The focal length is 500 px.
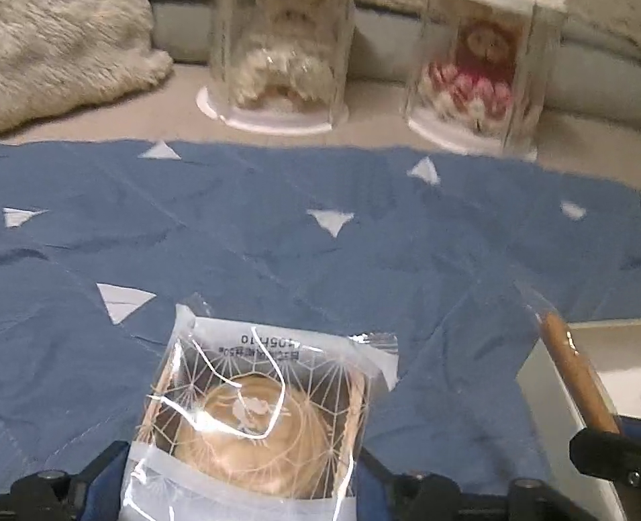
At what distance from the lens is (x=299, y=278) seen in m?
0.371

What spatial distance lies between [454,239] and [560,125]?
0.516 metres

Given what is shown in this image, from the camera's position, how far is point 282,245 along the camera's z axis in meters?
0.396

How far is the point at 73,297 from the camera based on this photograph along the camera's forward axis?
1.024ft

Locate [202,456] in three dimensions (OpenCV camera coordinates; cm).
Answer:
(-3.4, 5.7, 13.6)

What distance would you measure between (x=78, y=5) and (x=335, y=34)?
303 millimetres

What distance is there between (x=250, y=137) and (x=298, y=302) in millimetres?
287

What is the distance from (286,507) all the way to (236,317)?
0.214 metres

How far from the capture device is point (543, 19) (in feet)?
1.668

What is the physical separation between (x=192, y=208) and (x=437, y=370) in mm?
237

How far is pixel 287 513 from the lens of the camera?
0.126 meters

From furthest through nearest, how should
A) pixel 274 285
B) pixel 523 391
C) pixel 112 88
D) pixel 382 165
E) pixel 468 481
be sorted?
pixel 112 88, pixel 382 165, pixel 274 285, pixel 523 391, pixel 468 481

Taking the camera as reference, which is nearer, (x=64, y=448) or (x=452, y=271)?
(x=64, y=448)

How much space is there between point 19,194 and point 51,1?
0.822 feet

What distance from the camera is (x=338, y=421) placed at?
0.146 metres

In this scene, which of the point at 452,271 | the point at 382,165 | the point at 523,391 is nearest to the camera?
the point at 523,391

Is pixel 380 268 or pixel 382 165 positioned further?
pixel 382 165

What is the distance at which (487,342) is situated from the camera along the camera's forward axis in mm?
350

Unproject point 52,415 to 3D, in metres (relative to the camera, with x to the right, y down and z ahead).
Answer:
(-0.150, 0.085, 0.243)

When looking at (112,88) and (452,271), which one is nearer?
(452,271)

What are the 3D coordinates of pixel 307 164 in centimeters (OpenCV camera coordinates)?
(-1.2, -9.6, 49.3)

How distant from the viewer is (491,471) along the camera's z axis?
10.78 inches

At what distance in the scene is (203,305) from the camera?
334 mm
